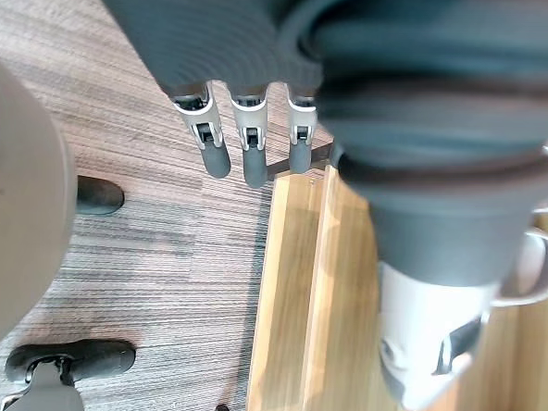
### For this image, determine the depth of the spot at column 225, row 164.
It's about 16.5cm away.

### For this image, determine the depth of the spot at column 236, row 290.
It's about 62.6cm away.

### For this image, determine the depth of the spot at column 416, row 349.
It's about 6.6cm away.

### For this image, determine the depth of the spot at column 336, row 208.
It's about 41.0cm away.

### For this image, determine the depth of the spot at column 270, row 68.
It's about 6.7cm away.

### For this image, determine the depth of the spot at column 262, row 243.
It's about 65.8cm away.

